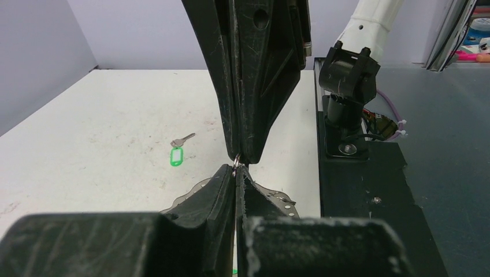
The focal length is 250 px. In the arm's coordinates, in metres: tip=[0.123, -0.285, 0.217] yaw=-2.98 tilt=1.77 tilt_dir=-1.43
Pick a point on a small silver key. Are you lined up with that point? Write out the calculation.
Small silver key: pixel (177, 142)
Spot straight below the gripper: below the picture
Error right in the picture ≈ -0.143 m
Error up in the picture ≈ 0.278 m
Picture right, in the arm's axes = (cos(yaw), sin(yaw)) = (cos(-2.98), sin(-2.98)) = (-0.987, -0.161)
Picture up, in the arm's axes = (-sin(yaw), cos(yaw)) = (0.161, -0.987)
Move = error right × picture right + error up × picture up = -0.143 × (-0.987, -0.161) + 0.278 × (0.161, -0.987) = (0.186, -0.251) m
Goal = tip + move = (0.123, -0.285) + (0.186, -0.251) = (0.309, -0.536) m
Length of the move = √(0.186² + (-0.251)²) = 0.312 m
Lined up (within 0.02 m)? 0.312 ≥ 0.02, so no
